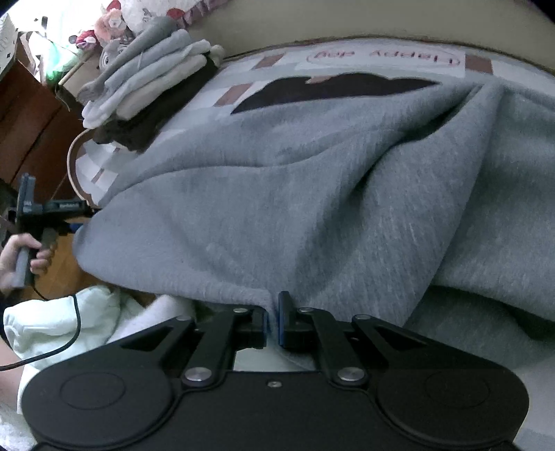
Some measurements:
Can you tell how far the surface at (250, 37) is from the camera? 505 millimeters
Tell me how far into the scene the surface at (71, 190) sits, measured from the camera. 693 millimeters
Tell me the distance between the surface at (250, 37) and the surface at (190, 425). 721 millimeters
Is it the surface at (222, 53) or the surface at (159, 413) that's closer to the camera? the surface at (159, 413)
camera to the surface at (190, 425) distance pls 39 millimeters
How far does the camera sit from the surface at (103, 162)? 670 millimeters
Let me know the depth of the surface at (230, 41). 541 millimeters
What distance separates the surface at (222, 53) from the surface at (159, 413)? 753 millimeters
